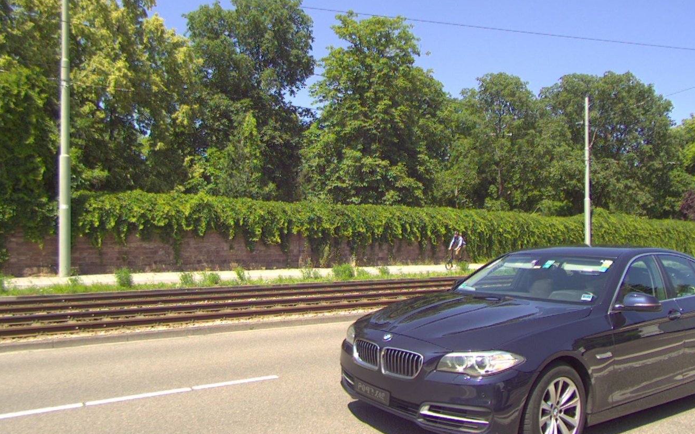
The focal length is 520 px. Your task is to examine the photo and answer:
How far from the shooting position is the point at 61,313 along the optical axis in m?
9.60

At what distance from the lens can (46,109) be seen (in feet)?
64.7

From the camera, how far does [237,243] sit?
21.7 m

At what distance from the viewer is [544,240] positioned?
33359 millimetres

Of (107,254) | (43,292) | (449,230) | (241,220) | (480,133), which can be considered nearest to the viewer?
(43,292)

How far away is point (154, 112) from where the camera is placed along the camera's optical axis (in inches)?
1066

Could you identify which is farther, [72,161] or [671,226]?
[671,226]

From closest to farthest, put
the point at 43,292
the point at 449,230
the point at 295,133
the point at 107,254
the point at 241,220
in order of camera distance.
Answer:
1. the point at 43,292
2. the point at 107,254
3. the point at 241,220
4. the point at 449,230
5. the point at 295,133

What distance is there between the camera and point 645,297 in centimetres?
423

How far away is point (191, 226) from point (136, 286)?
6.44 meters

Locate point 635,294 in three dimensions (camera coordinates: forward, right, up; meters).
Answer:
(4.19, 2.24, -0.59)

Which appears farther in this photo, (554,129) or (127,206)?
(554,129)

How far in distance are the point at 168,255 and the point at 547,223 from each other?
78.7ft

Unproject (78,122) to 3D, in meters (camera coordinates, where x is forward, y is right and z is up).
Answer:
(20.61, -11.06, 3.75)

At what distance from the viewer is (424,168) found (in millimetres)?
32062

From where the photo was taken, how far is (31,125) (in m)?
17.6

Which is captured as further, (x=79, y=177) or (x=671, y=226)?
(x=671, y=226)

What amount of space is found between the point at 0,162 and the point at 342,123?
57.9 feet

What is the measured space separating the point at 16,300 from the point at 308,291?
731 cm

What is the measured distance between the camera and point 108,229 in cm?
1856

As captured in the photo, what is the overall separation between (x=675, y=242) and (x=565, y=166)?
12.2 m

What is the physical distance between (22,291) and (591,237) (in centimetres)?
3441

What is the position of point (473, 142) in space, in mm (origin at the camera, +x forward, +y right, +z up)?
(49201, 11643, 6591)
